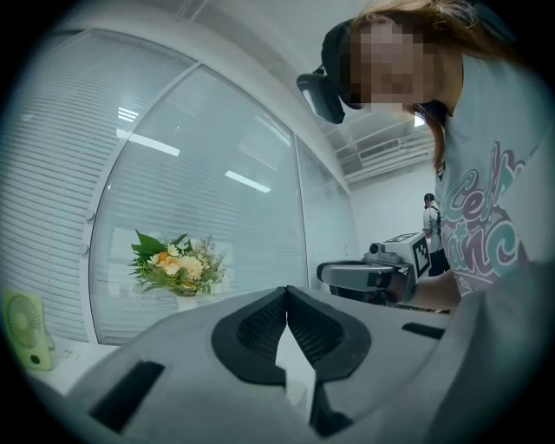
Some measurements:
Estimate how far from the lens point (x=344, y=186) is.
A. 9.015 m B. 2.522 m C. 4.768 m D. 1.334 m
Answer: B. 2.522 m
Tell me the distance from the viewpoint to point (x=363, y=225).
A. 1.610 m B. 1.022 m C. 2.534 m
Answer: C. 2.534 m
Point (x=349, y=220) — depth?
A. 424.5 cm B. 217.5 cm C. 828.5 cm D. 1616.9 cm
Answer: B. 217.5 cm
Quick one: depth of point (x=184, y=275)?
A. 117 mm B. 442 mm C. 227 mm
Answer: C. 227 mm
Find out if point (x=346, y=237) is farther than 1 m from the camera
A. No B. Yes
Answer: B. Yes
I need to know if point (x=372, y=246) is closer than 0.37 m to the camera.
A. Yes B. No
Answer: A. Yes
